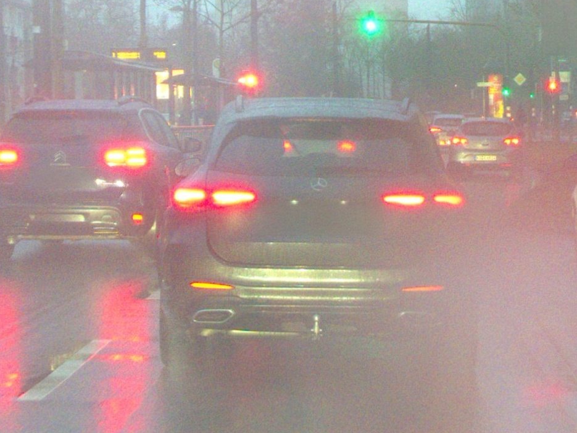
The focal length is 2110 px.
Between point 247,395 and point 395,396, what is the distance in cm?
79

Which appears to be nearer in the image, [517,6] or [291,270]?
[291,270]

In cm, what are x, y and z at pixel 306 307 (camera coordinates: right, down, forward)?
(10, 48, 1136)

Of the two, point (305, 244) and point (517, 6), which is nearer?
point (305, 244)

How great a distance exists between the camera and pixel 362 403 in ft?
37.0

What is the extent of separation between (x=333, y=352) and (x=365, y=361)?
18cm

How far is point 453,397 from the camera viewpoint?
1125cm

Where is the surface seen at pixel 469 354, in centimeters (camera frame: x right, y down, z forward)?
(97, 73, 1127)

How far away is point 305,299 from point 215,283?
489 millimetres

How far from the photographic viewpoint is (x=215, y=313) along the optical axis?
11375mm

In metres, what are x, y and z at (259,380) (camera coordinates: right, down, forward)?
(-0.15, 0.87, 11.31)

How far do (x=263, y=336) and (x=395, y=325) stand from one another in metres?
0.72

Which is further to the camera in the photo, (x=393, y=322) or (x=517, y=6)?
(x=517, y=6)

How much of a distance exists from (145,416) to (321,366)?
974 mm

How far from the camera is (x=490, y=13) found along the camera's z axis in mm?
28360

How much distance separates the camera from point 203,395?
1141 cm

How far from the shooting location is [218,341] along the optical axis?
11347 millimetres

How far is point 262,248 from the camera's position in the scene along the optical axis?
446 inches

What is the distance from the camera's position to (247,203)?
11.4m

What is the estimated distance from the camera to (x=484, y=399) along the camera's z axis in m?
11.2

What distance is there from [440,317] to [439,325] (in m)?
0.05
